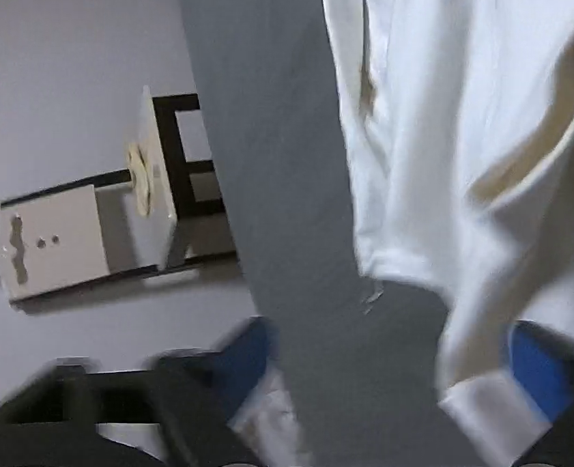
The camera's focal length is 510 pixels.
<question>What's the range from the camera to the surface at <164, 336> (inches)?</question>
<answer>63.5 inches</answer>
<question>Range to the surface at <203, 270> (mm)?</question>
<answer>1734 millimetres</answer>
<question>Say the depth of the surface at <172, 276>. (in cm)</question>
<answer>169.0 centimetres</answer>
